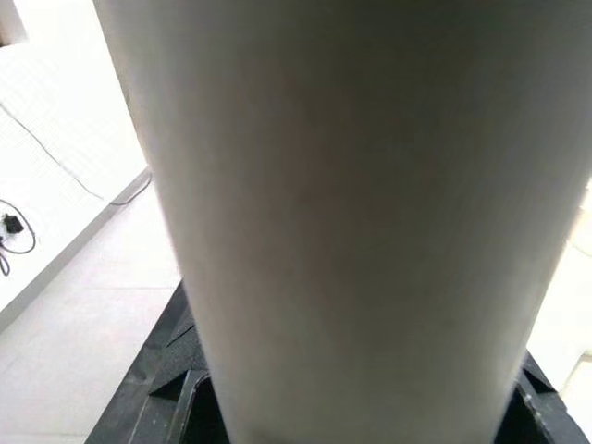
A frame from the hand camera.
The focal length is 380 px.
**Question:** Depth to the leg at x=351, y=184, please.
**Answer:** ~0.037 meters.

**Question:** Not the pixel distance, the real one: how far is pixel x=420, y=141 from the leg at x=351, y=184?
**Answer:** ~0.008 meters.

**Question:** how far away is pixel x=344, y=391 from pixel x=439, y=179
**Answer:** ~0.034 meters.

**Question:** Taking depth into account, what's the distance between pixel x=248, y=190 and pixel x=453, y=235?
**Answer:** ~0.023 meters.

